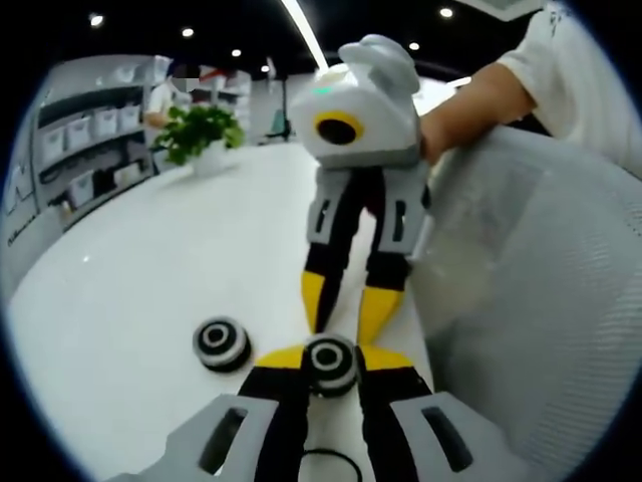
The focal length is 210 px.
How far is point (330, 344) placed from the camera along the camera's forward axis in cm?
12.6

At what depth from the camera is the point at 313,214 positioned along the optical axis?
161 millimetres

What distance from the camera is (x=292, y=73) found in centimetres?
382.0

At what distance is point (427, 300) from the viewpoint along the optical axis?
19.6 centimetres

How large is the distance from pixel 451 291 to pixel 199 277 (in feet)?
0.862

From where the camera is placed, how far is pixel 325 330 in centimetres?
15.9

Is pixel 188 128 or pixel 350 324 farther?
pixel 188 128

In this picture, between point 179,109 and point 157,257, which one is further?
point 179,109

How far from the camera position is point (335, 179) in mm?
154

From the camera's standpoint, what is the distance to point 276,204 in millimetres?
389

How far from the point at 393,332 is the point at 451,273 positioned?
85mm

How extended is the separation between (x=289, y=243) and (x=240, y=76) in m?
4.750

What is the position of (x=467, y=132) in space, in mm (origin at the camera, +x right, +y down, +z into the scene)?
(155, -127, 174)

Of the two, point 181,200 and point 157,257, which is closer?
point 157,257

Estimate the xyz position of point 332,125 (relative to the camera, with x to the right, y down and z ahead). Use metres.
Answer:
(0.002, -0.065, 0.101)

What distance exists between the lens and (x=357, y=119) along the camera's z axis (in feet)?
0.314

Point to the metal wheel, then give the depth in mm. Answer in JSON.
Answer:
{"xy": [331, 366], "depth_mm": 113}

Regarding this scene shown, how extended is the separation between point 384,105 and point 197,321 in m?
0.211
